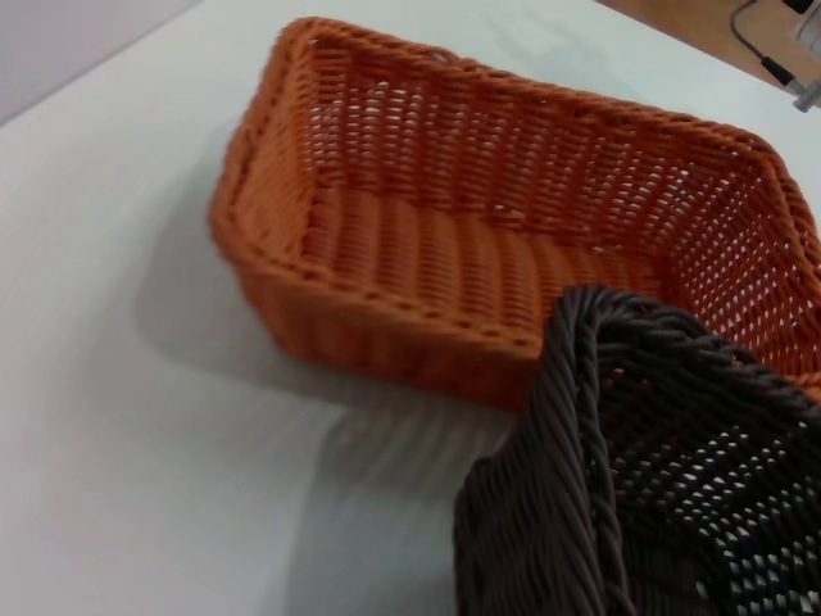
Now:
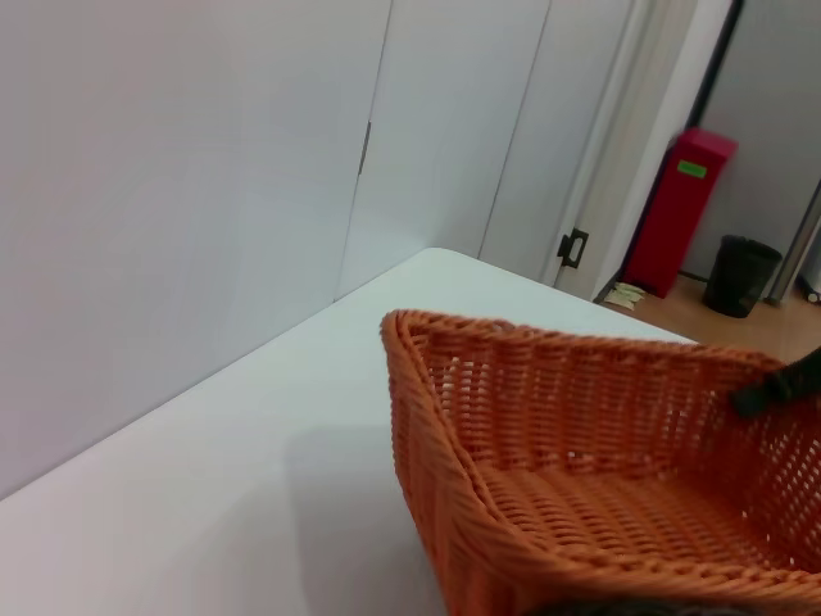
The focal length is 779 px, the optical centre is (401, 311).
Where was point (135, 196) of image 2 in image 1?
out of view
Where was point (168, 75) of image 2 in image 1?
out of view
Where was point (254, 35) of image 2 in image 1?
out of view
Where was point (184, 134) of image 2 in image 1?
out of view
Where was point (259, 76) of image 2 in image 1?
out of view
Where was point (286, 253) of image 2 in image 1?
out of view
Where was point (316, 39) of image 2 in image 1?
out of view
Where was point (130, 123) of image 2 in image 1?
out of view
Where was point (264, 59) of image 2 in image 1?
out of view
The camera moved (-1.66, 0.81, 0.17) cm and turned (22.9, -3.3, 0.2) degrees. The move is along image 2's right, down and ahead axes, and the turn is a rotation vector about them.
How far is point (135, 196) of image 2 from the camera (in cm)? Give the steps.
Match in image 1: out of view, so can't triangulate
Estimated depth ~ 42.6 cm
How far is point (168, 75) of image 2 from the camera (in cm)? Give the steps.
Match in image 1: out of view, so can't triangulate
Estimated depth ~ 41.3 cm
